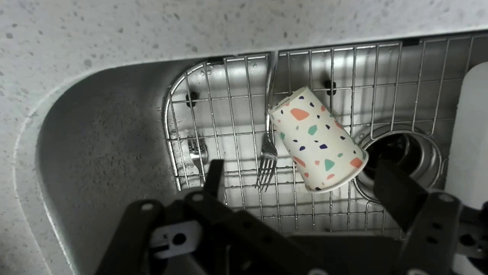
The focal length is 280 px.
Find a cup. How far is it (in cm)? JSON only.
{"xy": [318, 141], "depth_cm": 31.2}
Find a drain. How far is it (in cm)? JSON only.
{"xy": [397, 152], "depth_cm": 46.9}
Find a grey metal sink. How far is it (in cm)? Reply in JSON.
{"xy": [102, 152], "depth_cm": 28.5}
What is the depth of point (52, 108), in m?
0.182
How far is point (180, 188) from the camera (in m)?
0.447
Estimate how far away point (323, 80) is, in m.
0.370
